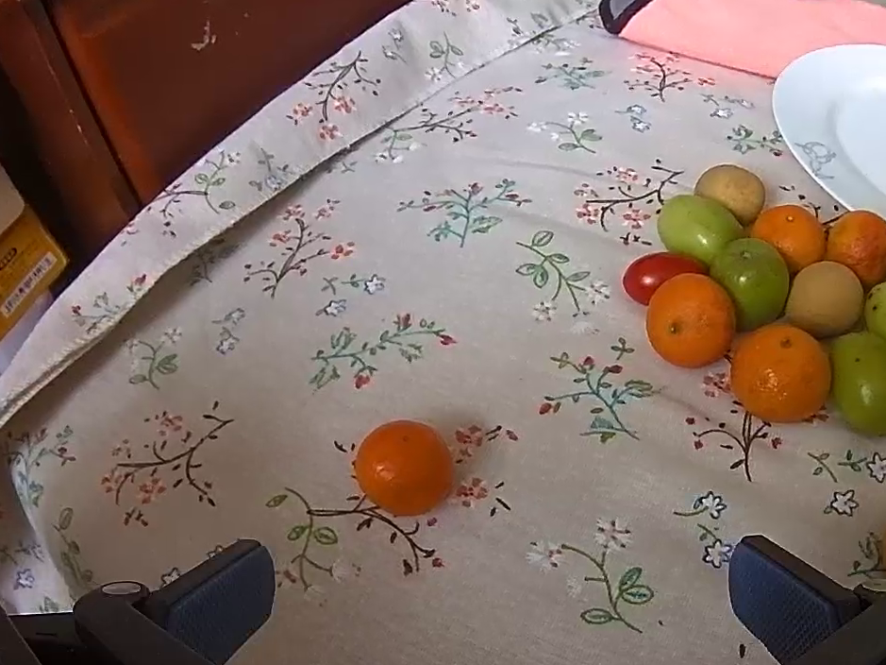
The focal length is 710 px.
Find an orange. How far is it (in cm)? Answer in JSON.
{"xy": [778, 367], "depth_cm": 21.1}
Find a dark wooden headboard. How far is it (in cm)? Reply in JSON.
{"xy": [160, 1], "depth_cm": 26.6}
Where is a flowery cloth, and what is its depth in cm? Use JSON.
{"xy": [417, 235], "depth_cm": 29.9}
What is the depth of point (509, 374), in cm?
25.0
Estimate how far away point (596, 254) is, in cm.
28.0
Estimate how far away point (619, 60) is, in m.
0.382
